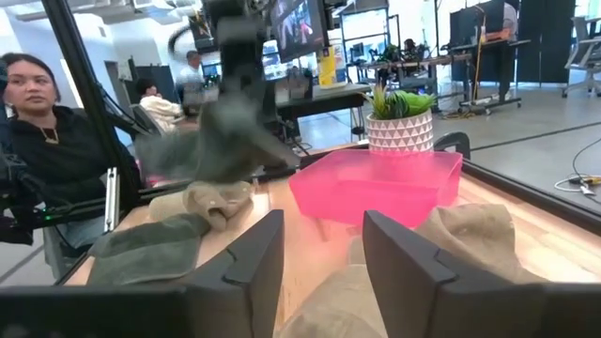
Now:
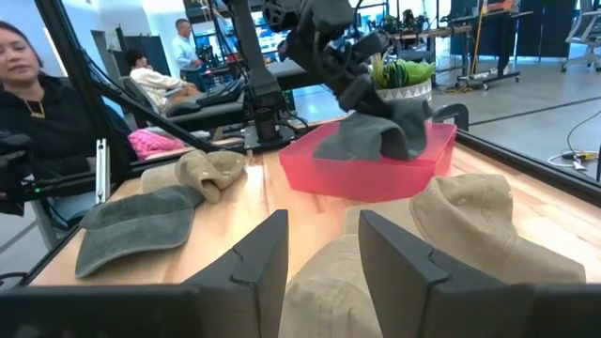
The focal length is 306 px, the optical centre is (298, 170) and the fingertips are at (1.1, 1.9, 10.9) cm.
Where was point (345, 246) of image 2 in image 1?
[349, 276]
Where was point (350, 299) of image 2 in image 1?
[354, 331]
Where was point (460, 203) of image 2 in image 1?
[462, 233]
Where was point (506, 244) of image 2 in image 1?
[507, 275]
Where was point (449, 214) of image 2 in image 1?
[450, 244]
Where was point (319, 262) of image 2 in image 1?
[324, 292]
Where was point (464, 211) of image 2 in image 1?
[465, 242]
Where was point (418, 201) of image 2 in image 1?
[419, 231]
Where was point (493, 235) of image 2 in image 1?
[494, 265]
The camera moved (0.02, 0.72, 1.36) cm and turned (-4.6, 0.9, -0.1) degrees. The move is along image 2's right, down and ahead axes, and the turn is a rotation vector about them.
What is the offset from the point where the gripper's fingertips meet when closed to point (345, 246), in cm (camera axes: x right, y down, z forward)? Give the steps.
Same point in image 1: (349, 276)
Lens distortion: small
Corrected for the turn = (349, 276) rotated by (4.6, -0.9, 0.1) degrees = (343, 249)
Shift in y = 249 − 246 = 3 px, too small to triangulate
Estimated depth ≈ 30.4 cm
Right of the camera = (x − centre x) × depth / focal length = (345 − 298) × 30.4 / 306 = 4.7 cm
Down from the camera = (y − centre y) × depth / focal length = (246 − 170) × 30.4 / 306 = 7.6 cm
Offset = (right, down, depth) − fingertips = (4.7, 7.6, 30.4) − (1.1, 1.9, 10.9) = (3.6, 5.7, 19.5) cm
Between the fingers? no
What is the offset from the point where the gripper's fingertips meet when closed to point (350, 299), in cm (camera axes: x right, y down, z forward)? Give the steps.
Same point in image 1: (354, 331)
Lens distortion: small
Corrected for the turn = (354, 331) rotated by (4.6, -0.9, 0.1) degrees = (347, 301)
Shift in x = 347 − 350 = -3 px, too small to triangulate
Estimated depth ≈ 23.4 cm
Right of the camera = (x − centre x) × depth / focal length = (350 − 298) × 23.4 / 306 = 4.0 cm
Down from the camera = (y − centre y) × depth / focal length = (299 − 170) × 23.4 / 306 = 9.9 cm
Offset = (right, down, depth) − fingertips = (4.0, 9.9, 23.4) − (1.1, 1.9, 10.9) = (2.9, 8.0, 12.5) cm
Between the fingers? no
